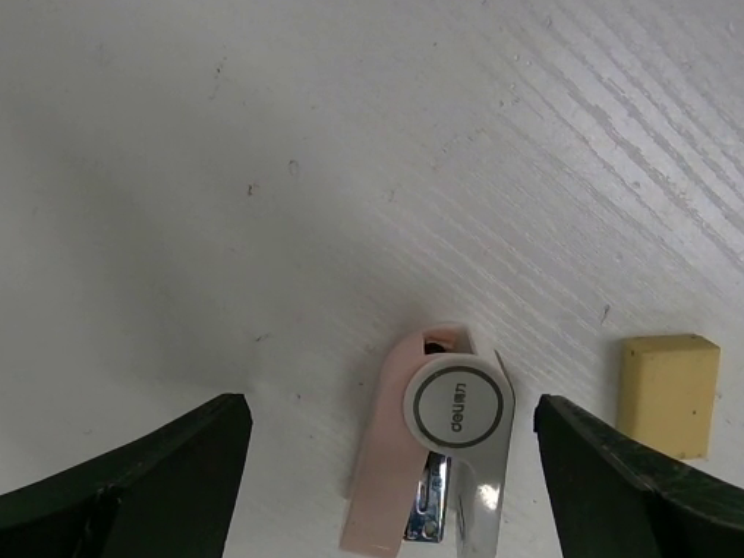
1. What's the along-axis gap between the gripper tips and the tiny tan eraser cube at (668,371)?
0.5 cm
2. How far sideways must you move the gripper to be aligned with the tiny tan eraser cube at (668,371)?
7.1 cm right
